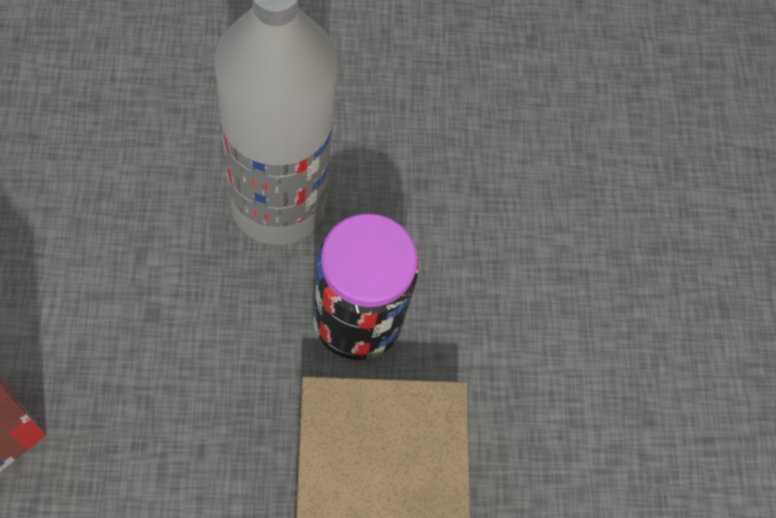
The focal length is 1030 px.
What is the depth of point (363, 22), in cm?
104.1
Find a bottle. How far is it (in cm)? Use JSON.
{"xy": [276, 119], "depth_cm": 73.4}
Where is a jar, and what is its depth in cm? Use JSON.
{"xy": [364, 286], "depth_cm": 77.5}
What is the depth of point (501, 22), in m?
1.057
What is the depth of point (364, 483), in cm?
79.9
